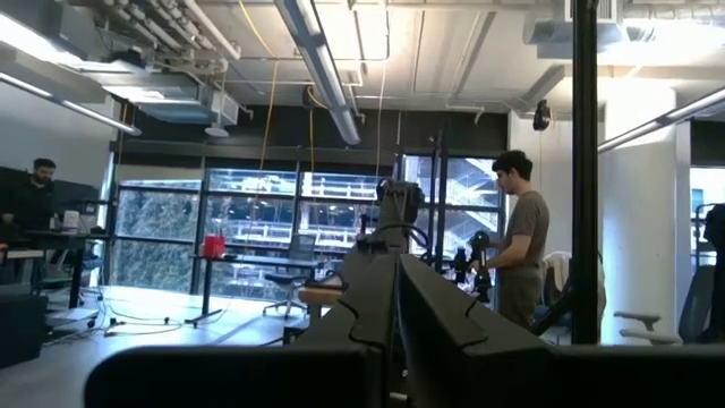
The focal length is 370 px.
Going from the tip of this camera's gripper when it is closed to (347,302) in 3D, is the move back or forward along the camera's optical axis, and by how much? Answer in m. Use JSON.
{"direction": "back", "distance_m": 0.035}

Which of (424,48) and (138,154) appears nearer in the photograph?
(424,48)

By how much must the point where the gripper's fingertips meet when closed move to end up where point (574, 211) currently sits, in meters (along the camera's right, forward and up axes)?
(0.400, 0.603, 0.011)

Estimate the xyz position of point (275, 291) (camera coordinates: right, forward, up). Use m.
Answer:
(-1.163, 4.785, -1.101)

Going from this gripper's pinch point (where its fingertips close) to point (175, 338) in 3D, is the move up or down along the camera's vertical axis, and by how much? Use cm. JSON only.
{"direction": "down", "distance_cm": 125.7}

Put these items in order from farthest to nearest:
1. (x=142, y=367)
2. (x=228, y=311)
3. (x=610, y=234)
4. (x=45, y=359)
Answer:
1. (x=228, y=311)
2. (x=610, y=234)
3. (x=45, y=359)
4. (x=142, y=367)

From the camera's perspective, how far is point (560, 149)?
3778 mm

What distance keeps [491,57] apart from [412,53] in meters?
0.748

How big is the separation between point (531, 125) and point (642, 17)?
1452 mm

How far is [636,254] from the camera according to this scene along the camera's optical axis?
349.0 cm

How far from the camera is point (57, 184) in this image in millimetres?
4025

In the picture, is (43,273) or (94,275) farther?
(94,275)

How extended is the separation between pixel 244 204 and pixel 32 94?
2628mm

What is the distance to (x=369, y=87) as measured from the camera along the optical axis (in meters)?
4.293

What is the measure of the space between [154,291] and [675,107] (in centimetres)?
640.7

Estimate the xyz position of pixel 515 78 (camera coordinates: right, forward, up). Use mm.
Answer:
(1573, 3799, 1339)

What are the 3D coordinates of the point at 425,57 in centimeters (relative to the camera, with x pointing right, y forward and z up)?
(59.6, 360.4, 148.0)

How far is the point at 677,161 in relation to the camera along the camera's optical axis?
3.502 metres

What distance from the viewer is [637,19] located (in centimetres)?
256.2

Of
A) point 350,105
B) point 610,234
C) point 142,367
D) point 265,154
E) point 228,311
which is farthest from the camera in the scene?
point 265,154

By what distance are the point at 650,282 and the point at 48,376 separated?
5.155m

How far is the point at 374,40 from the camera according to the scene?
338.6 cm

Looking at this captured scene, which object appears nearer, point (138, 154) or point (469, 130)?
point (469, 130)

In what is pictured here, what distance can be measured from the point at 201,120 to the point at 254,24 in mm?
1929

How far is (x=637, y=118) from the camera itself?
141.14 inches

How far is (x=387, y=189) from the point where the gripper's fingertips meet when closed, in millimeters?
546

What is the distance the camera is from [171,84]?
4221 millimetres
